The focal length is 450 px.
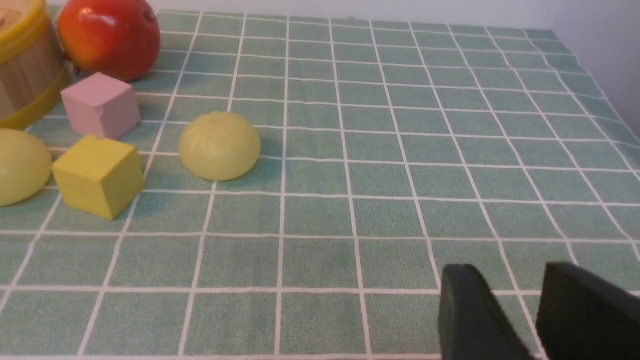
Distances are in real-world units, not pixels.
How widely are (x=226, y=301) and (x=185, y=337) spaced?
2.8 centimetres

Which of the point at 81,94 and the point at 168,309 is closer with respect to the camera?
the point at 168,309

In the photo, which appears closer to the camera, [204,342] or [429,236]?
[204,342]

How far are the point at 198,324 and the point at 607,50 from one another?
1.999 ft

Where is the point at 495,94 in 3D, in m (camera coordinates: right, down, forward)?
(0.163, -0.092, 0.448)

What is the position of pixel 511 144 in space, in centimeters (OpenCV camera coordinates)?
(15.6, -3.7, 38.9)

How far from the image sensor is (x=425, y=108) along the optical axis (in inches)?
16.41

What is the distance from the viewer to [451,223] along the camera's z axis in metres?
0.315

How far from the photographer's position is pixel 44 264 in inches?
10.58

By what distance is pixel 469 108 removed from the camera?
0.424 metres

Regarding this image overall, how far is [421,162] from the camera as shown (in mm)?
361

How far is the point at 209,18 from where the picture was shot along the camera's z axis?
0.515 metres

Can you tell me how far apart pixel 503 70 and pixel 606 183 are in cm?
17.6

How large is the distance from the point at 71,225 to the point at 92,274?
0.145 feet

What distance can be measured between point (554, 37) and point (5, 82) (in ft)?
1.849

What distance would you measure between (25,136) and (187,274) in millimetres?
148

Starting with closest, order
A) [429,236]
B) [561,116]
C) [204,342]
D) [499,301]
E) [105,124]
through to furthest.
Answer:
1. [204,342]
2. [499,301]
3. [429,236]
4. [105,124]
5. [561,116]

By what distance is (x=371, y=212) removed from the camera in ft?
1.037

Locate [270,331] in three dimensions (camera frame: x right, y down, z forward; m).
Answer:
(-0.032, 0.078, 0.247)

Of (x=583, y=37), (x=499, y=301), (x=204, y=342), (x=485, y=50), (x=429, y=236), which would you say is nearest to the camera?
(x=204, y=342)

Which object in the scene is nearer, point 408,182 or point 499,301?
point 499,301

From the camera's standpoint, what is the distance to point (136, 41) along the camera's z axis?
37.3cm

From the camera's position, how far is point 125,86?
342mm
